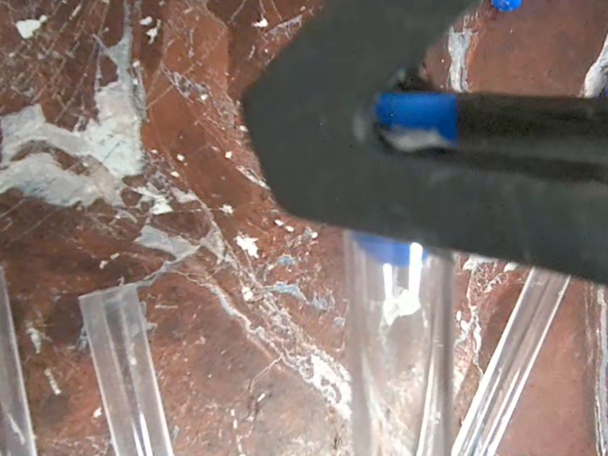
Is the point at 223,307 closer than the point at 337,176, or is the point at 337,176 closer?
the point at 337,176

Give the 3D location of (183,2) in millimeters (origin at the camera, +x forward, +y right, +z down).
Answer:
(199, -37, -68)

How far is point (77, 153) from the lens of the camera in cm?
19.3

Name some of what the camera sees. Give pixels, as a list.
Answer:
- eighth tube (399, 380)

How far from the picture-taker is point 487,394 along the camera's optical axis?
0.215 metres

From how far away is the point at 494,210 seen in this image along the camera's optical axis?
5.8 cm

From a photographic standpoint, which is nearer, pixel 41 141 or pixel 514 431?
pixel 41 141

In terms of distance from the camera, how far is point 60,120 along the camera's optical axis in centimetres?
19.2

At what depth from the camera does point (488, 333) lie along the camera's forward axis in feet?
0.707

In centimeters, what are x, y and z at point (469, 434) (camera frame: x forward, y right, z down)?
(21.3, 6.3, 7.2)

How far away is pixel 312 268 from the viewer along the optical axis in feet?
0.672

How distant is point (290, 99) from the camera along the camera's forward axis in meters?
0.068

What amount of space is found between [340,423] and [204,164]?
0.307 feet

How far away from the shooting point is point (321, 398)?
0.672 feet

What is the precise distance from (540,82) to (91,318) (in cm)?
17.8

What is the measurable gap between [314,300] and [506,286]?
0.245 ft

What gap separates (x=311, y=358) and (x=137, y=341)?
0.180 feet

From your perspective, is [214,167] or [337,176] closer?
[337,176]
